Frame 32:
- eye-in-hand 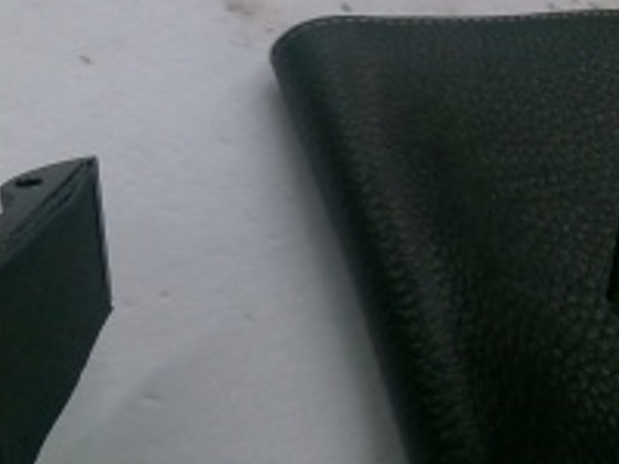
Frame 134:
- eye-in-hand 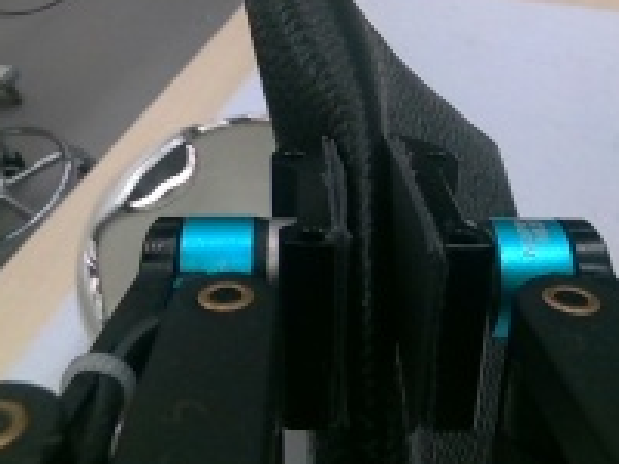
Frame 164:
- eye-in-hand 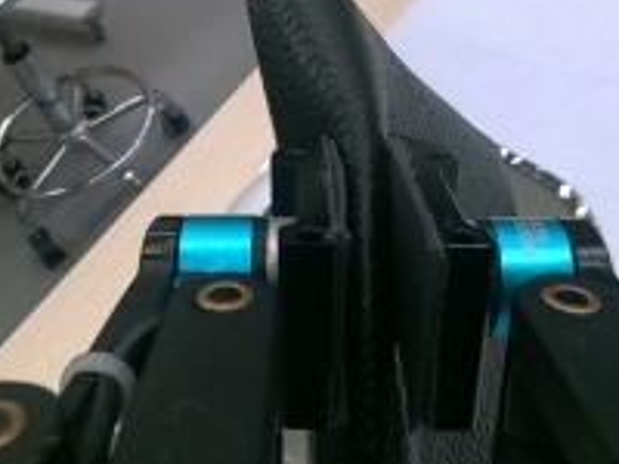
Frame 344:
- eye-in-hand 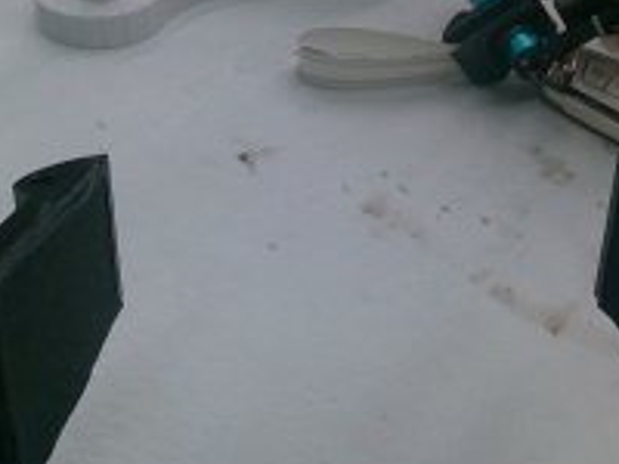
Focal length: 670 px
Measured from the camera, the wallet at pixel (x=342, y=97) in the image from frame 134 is 0.12 m away.
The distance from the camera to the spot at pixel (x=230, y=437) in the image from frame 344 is 0.18 m.
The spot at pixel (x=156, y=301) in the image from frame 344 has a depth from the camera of 0.20 m.
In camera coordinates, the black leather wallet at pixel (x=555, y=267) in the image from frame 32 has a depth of 0.12 m.
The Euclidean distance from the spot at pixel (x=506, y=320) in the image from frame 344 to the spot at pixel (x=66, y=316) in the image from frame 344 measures 0.15 m.
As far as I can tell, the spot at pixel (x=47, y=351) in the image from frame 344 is 0.08 m from the camera.
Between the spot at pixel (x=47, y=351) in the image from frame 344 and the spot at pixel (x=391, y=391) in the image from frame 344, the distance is 0.12 m.
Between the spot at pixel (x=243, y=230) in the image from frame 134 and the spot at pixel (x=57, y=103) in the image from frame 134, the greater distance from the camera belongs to the spot at pixel (x=57, y=103) in the image from frame 134.
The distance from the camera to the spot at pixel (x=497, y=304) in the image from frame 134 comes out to 0.08 m.
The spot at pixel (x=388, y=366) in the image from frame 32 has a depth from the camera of 0.11 m.
